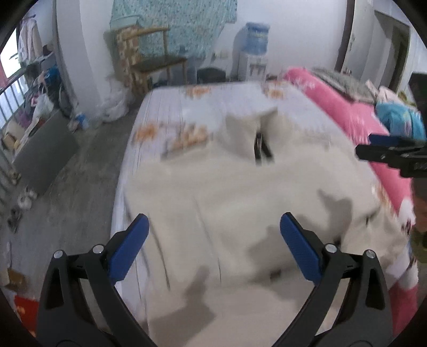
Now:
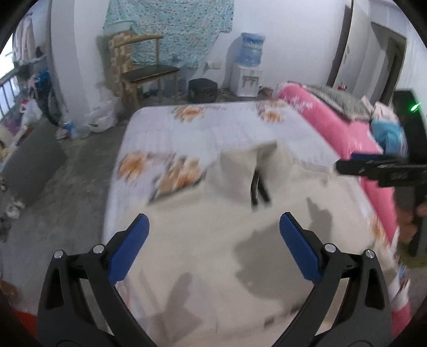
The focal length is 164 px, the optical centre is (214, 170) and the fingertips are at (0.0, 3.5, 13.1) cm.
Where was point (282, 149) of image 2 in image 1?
[283, 115]
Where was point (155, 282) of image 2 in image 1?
[162, 227]
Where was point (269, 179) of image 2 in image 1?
[271, 138]
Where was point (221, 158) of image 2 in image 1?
[226, 119]
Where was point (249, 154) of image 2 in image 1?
[252, 116]
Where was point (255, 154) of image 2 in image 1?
[258, 118]
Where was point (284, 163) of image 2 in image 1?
[285, 126]
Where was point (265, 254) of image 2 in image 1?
[269, 203]
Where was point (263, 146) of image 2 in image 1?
[265, 112]
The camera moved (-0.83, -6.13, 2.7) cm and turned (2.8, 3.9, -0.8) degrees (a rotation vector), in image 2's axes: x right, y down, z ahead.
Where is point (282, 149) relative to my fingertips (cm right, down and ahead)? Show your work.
Same point in image 1: (283, 115)
Lens distortion: too large to triangulate
Estimated depth ≈ 31.0 cm
Right of the camera ≈ 13.7 cm
Down from the camera ≈ -4.1 cm
Offset = (right, down, depth) - fingertips = (13.7, -4.1, 31.0) - (0.0, 3.5, 13.1) = (13.7, -7.6, 17.9) cm
Would the fingertips close on that exact spot? no
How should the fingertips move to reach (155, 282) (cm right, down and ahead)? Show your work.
Same point in image 1: (162, 227)
Lens distortion: too large to triangulate
Estimated depth ≈ 16.5 cm
Right of the camera ≈ -7.7 cm
Down from the camera ≈ 14.5 cm
Offset = (right, down, depth) - fingertips = (-7.7, 14.5, 16.5) - (0.0, 3.5, 13.1) = (-7.7, 11.0, 3.4) cm
Would the fingertips close on that exact spot? no
